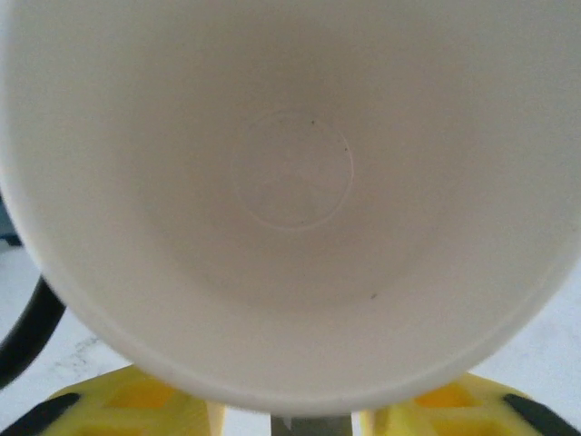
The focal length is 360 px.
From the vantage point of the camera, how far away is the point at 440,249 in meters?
0.072

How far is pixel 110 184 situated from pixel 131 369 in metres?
0.038

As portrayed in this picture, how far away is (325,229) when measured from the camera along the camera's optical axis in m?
0.134

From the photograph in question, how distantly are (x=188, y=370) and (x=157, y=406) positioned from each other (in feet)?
0.113

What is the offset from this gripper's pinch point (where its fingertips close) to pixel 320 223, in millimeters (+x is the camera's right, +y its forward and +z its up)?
(11, 47, 35)

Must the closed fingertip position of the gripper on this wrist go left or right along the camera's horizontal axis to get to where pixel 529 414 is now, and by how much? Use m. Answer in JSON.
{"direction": "right", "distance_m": 0.039}

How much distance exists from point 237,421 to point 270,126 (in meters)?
0.122

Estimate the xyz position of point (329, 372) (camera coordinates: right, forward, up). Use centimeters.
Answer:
(0.6, 5.1, -2.2)

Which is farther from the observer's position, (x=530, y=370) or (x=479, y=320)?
(x=530, y=370)

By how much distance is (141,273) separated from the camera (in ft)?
0.200

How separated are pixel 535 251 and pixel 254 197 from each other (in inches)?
4.04

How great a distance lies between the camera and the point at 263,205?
0.141m

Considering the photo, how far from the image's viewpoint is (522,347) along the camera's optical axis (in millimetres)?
150

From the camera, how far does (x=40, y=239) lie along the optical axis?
4.8 centimetres

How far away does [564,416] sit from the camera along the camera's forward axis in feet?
0.498

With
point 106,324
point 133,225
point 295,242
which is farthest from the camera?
point 295,242

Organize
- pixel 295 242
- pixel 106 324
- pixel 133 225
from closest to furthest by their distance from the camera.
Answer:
1. pixel 106 324
2. pixel 133 225
3. pixel 295 242

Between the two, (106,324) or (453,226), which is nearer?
(106,324)

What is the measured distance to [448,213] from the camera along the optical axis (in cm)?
7.7

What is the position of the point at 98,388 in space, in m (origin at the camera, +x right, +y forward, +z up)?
(-0.036, 0.066, -0.031)

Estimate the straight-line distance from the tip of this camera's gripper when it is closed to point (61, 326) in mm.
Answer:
108

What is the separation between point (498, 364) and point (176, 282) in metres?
0.147

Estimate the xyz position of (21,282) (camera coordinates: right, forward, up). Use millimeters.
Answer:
(-110, 144, -25)

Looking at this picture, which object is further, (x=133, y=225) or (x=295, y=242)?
(x=295, y=242)

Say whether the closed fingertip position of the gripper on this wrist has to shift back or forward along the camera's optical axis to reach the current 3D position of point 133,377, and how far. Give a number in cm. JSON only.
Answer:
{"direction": "back", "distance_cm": 2.2}

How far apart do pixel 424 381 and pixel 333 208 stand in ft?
0.327

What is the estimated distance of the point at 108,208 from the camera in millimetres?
65
